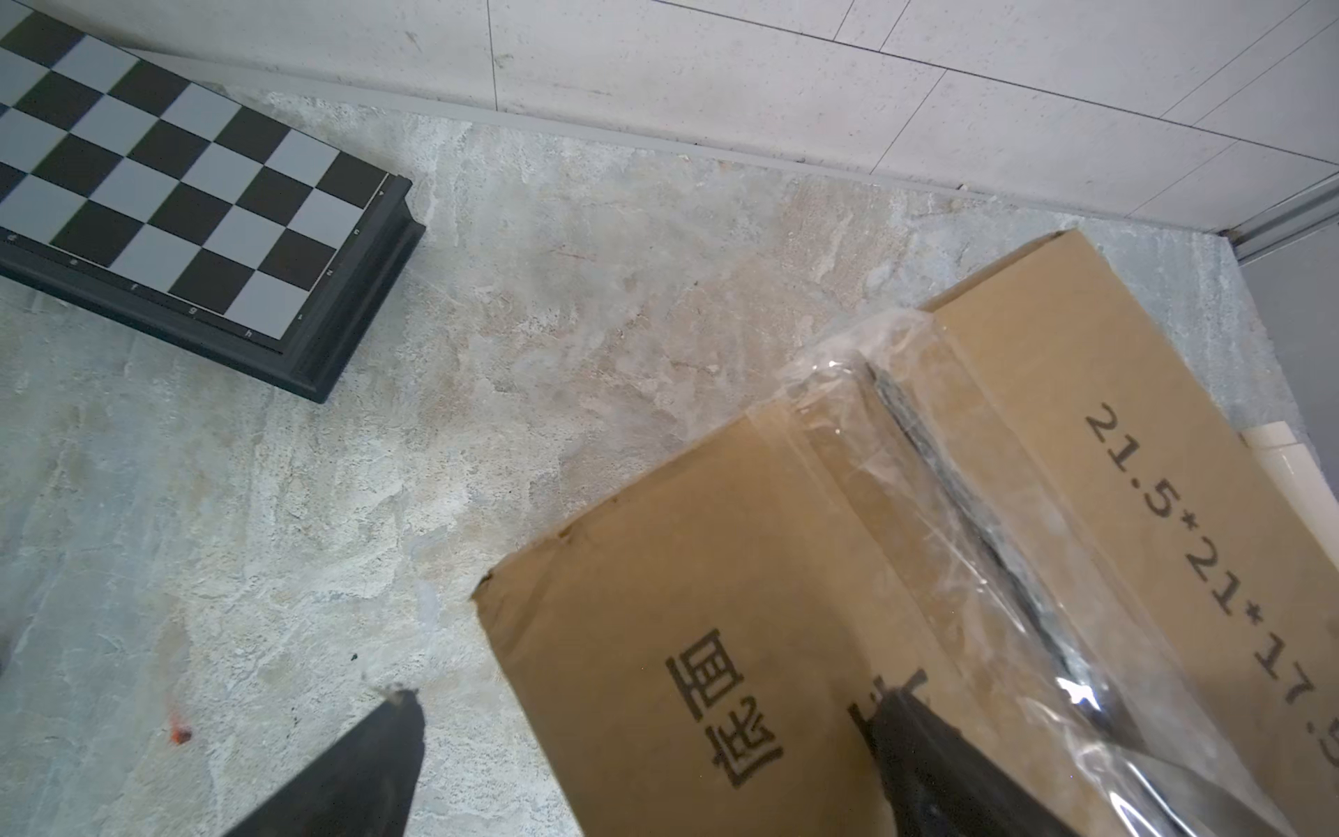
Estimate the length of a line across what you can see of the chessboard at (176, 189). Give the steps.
Real span ≈ 13.0 cm
Opposite edges: (118, 319), (220, 95)
Span in pixels = √((220 - 118)² + (319 - 95)²) = 246 px
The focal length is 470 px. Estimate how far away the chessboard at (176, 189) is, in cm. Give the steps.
Distance = focal length × real span / span in pixels = 470 × 13.0 / 246 = 24.8 cm
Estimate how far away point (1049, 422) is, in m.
0.12
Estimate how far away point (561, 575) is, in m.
0.09
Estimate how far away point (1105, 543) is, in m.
0.12
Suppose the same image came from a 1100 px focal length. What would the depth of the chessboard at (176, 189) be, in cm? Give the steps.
Distance = focal length × real span / span in pixels = 1100 × 13.0 / 246 = 58.1 cm
